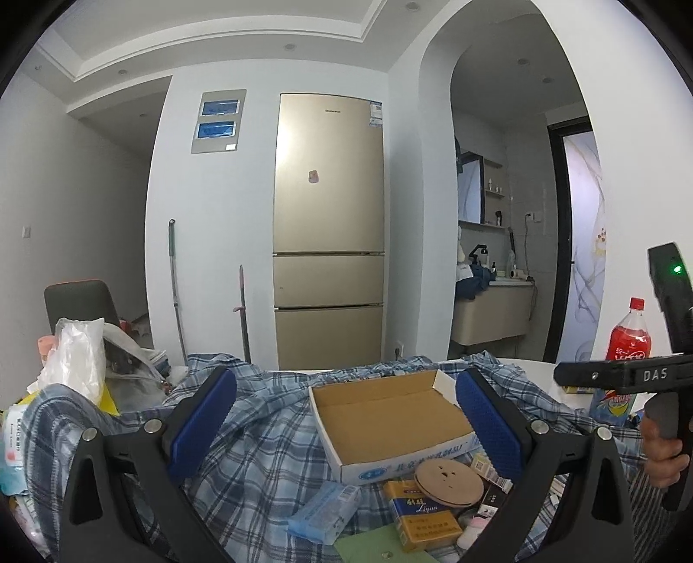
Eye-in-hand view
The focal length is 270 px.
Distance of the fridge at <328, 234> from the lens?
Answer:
around 1183 mm
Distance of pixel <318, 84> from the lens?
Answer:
around 1480 mm
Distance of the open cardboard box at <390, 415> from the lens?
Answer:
around 379 mm
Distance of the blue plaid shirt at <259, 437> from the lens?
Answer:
around 315 mm
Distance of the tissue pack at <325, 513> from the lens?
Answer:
around 174 mm
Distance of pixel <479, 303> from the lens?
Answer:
around 1504 mm
